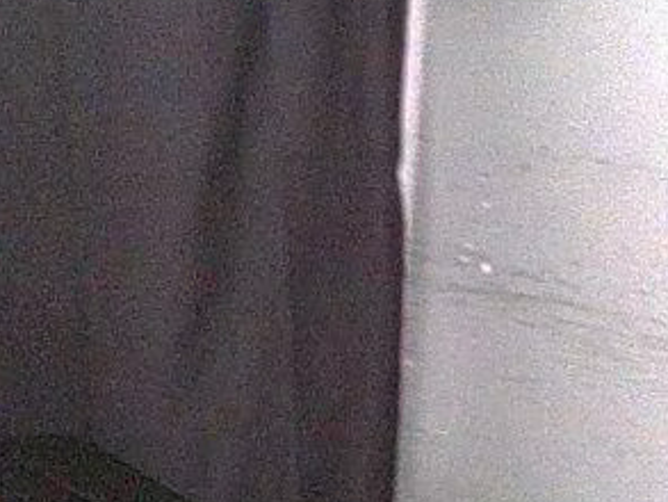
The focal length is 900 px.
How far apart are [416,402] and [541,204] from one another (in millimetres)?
252

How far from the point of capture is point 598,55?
0.748m

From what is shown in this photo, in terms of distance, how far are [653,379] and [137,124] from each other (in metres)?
0.496

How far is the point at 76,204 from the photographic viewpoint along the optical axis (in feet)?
2.651

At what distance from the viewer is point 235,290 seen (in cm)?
87.6

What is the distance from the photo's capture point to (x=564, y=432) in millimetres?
789

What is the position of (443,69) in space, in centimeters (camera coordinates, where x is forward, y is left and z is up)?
(86.6, -10.5, 17.1)

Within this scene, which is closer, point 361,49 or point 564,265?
point 564,265

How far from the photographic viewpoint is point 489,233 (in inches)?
33.02

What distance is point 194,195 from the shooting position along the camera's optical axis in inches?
33.39

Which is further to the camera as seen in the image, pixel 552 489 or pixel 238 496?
pixel 238 496

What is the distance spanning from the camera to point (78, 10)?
30.45 inches

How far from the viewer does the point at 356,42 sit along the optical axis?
2.803 feet

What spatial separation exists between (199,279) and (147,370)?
101 mm

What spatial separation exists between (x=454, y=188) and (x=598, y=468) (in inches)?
11.59

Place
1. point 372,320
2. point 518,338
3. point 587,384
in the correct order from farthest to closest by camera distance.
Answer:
point 372,320 > point 518,338 > point 587,384

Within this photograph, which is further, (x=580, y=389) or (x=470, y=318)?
(x=470, y=318)

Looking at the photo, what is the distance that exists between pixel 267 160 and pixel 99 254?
0.177m

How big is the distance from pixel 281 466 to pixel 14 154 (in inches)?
15.24

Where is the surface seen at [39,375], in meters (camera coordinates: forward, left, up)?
(0.828, 0.266, -0.114)

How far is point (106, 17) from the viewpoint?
78.5 centimetres

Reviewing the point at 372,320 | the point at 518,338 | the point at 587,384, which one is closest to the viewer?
the point at 587,384

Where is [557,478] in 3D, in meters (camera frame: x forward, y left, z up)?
(0.795, -0.204, -0.208)
